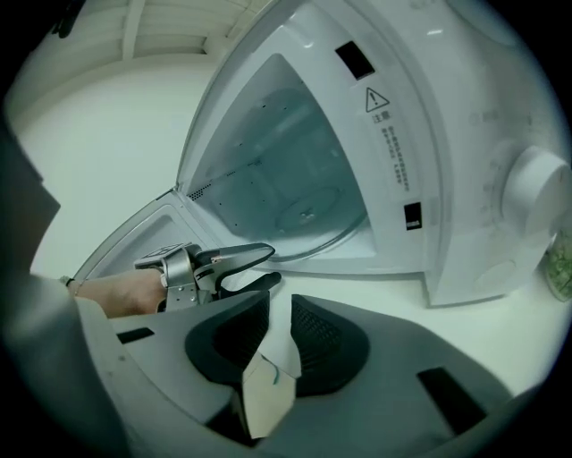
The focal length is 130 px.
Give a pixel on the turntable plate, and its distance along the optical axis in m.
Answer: (307, 212), 0.303 m
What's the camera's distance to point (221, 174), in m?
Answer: 0.299
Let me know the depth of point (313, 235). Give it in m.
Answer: 0.209
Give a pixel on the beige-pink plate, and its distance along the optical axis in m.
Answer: no beige-pink plate in this image
